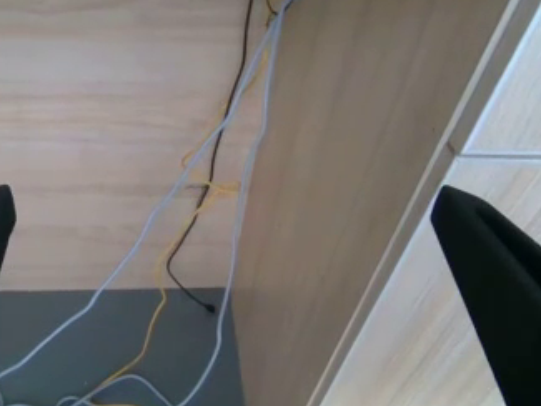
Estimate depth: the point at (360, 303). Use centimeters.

55.6 cm

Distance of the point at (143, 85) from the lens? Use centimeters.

88.3 cm

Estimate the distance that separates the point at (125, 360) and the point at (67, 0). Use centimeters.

69.5 cm

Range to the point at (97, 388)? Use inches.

41.6 in

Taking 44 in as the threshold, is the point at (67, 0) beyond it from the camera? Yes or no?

no

